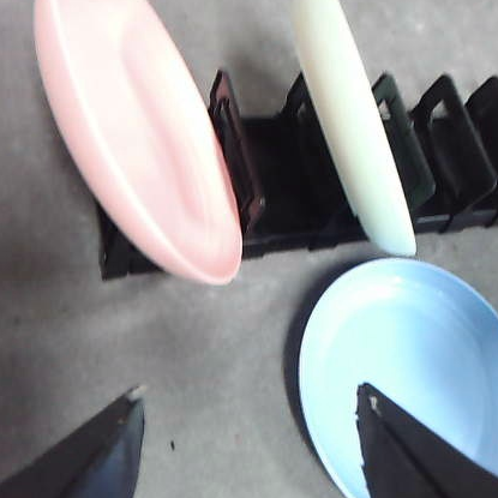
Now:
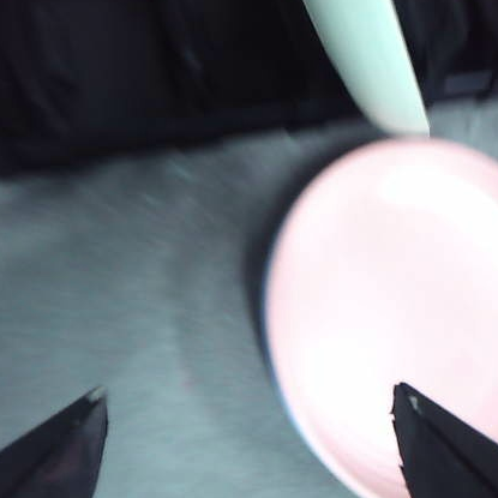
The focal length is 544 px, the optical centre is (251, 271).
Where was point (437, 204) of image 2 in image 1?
[417, 306]
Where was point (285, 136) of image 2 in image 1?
[307, 254]
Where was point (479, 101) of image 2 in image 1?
[441, 234]
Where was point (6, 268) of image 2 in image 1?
[114, 342]
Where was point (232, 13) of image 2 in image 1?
[272, 170]
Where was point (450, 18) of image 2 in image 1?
[422, 181]
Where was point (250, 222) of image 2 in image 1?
[284, 315]
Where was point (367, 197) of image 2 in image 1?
[367, 299]
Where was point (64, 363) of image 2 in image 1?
[153, 415]
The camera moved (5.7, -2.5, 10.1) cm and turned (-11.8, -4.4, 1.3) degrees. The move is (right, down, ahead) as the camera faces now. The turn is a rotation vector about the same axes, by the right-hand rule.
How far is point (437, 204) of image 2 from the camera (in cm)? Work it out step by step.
Same point in image 1: (417, 306)
Lens distortion: small
Corrected for the turn = (417, 306) rotated by (11.8, 4.4, -1.3) degrees = (465, 188)
Shift in x = 465 - 437 = 28 px
Pixels from centre = 465 - 251 = 214 px
Depth = (focal length * move right - pixels from centre * move ahead) / shift = (544 * 5.7 - 214 * 10.1) / 28 = (3100.8 - 2161.4) / 28 = 939.4 / 28 = 33.5 cm
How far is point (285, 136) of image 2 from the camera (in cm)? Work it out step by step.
Same point in image 1: (307, 254)
Lens distortion: small
Corrected for the turn = (307, 254) rotated by (11.8, 4.4, -1.3) degrees = (350, 137)
Shift in x = 350 - 285 = 65 px
Pixels from centre = 350 - 251 = 99 px
Depth = (focal length * move right - pixels from centre * move ahead) / shift = (544 * 5.7 - 99 * 10.1) / 65 = (3100.8 - 999.9) / 65 = 2100.9 / 65 = 32.3 cm
